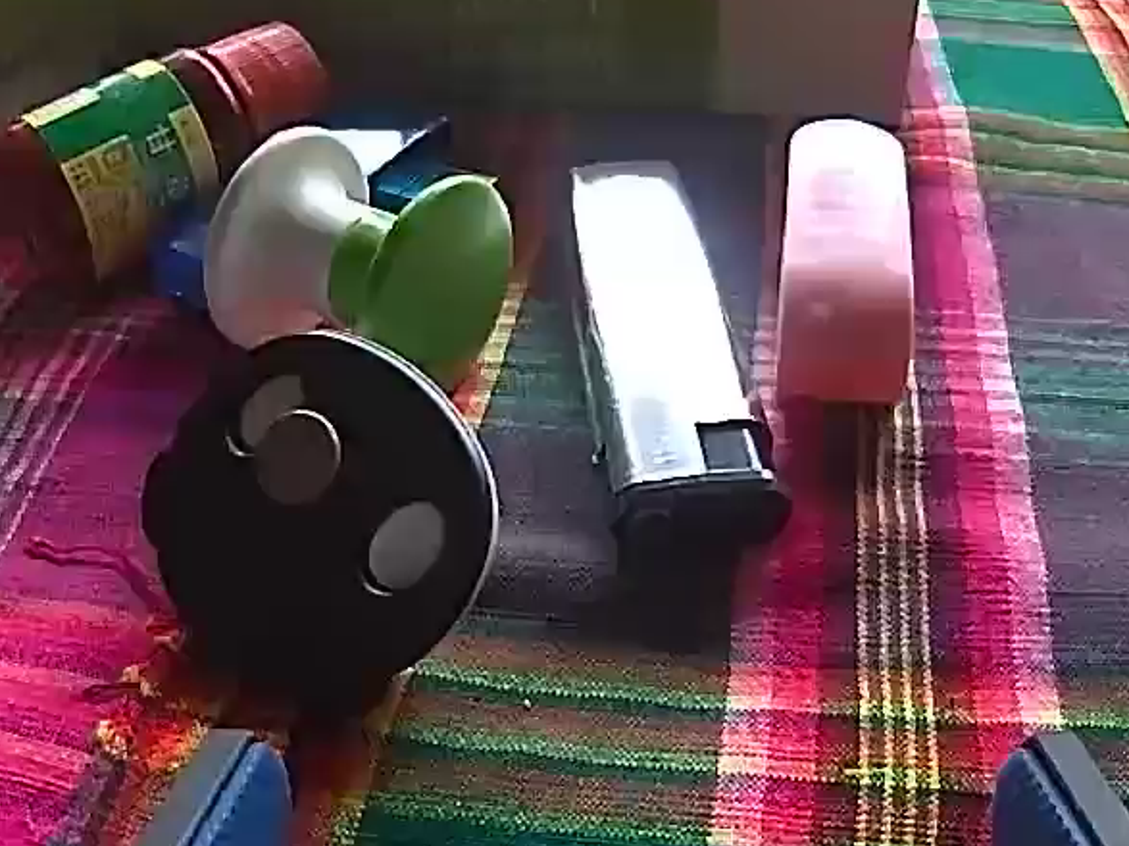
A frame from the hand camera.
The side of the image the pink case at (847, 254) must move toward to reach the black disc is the left.
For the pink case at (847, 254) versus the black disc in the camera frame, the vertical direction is up.
